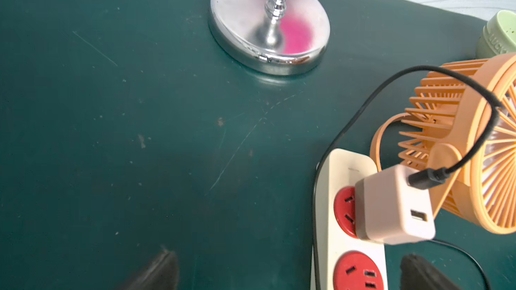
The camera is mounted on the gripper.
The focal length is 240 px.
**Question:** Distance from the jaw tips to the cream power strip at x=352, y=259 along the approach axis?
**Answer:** The cream power strip at x=352, y=259: 4.3cm.

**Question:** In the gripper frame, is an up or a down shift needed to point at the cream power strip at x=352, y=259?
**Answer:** Move the gripper down.

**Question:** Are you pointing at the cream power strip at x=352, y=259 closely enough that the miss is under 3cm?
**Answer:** No

